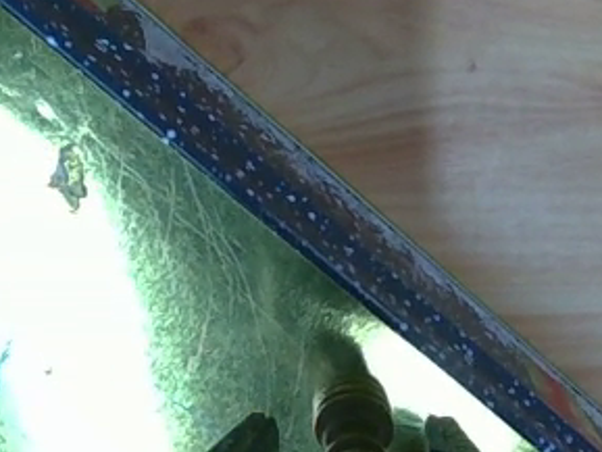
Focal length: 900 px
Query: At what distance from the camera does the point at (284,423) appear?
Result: The point at (284,423) has a depth from the camera of 0.184 m.
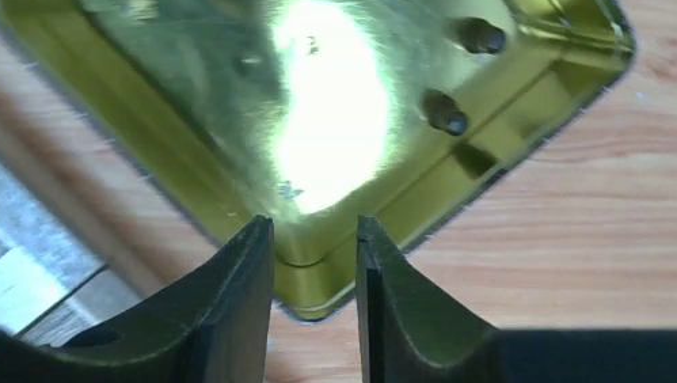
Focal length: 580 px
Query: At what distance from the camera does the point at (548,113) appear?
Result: The point at (548,113) has a depth from the camera of 0.235 m.
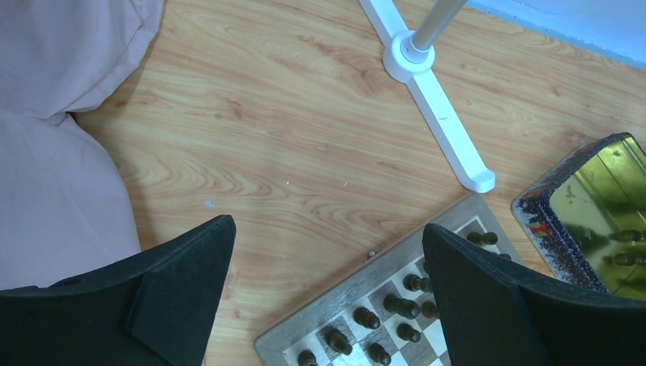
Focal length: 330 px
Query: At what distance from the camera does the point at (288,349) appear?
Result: The point at (288,349) has a depth from the camera of 0.298 m.
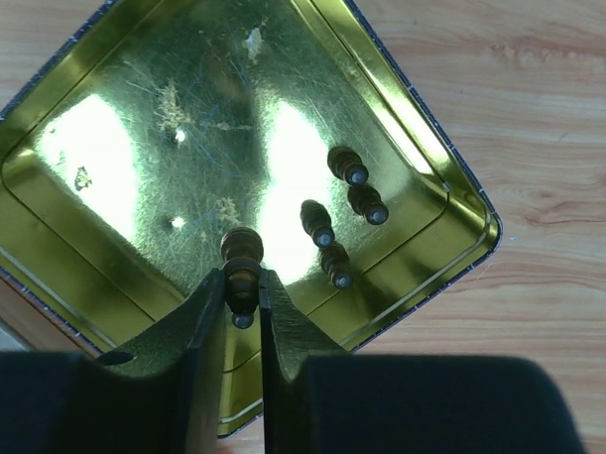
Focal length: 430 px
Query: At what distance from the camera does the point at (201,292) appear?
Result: The point at (201,292) has a depth from the camera of 0.114 m.
